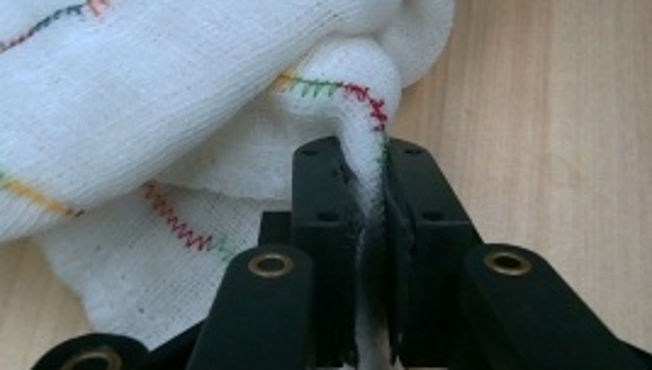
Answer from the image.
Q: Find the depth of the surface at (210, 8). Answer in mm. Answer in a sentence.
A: It's roughly 89 mm from the lens.
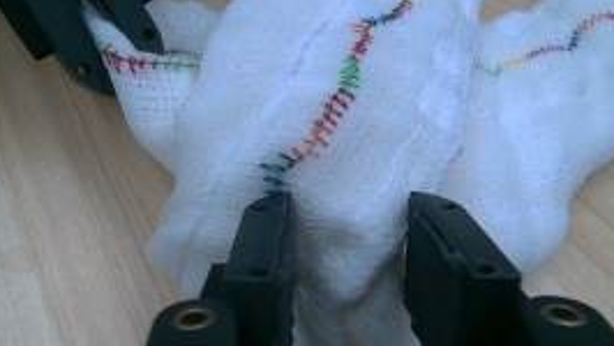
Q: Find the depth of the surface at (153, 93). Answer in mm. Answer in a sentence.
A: It's roughly 124 mm from the lens.
